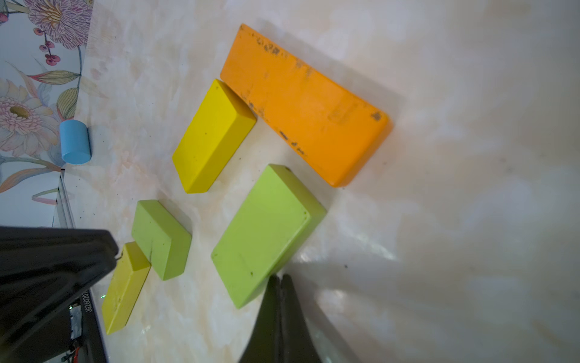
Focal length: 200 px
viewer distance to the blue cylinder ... 0.287 m.
